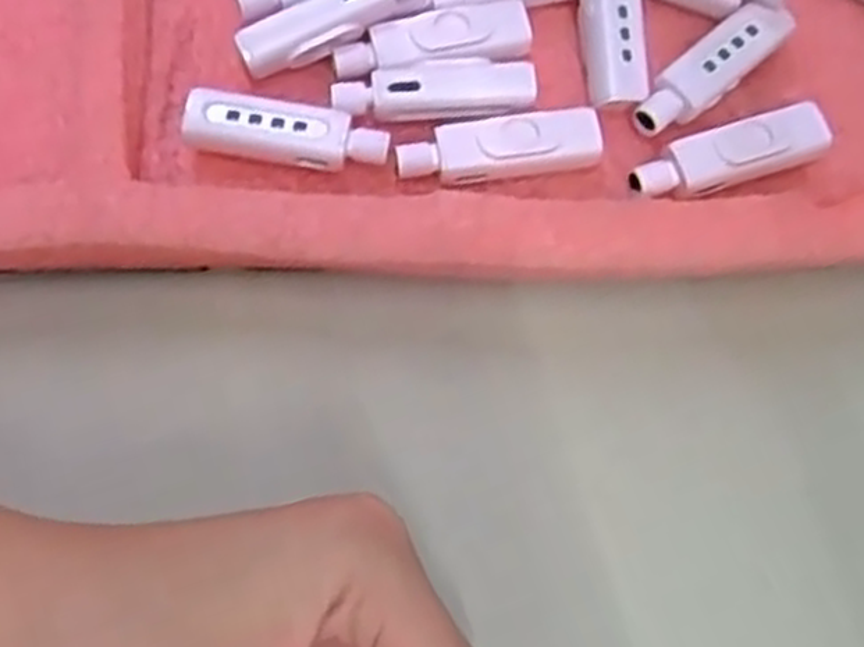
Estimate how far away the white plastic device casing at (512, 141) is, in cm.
29.3
